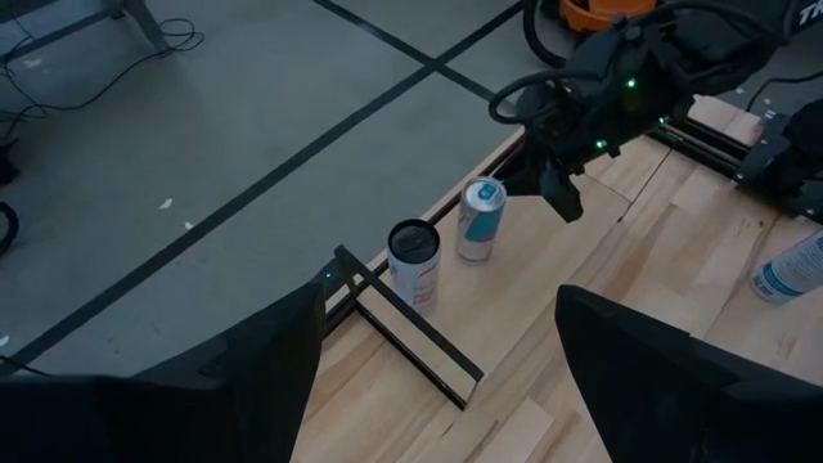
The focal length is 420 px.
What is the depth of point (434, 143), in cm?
192.5
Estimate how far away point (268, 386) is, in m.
0.07
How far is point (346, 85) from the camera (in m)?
2.16
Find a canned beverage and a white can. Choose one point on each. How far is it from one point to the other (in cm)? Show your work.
Canned beverage: pixel (484, 192), depth ≈ 49.1 cm
White can: pixel (787, 277), depth ≈ 55.7 cm
Difference in the image plane ≈ 43.6 cm
Depth difference = 55.7 - 49.1 = 6.6 cm
Distance = sqrt(difference in the image plane^2 + depth difference^2) = sqrt(43.6^2 + 6.6^2) = 44.1 cm
